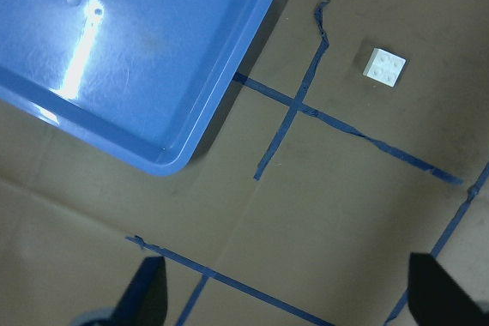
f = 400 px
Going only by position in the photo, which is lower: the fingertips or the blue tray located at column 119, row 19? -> the fingertips
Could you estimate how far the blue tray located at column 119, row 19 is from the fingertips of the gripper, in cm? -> 37
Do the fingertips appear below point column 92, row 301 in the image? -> no
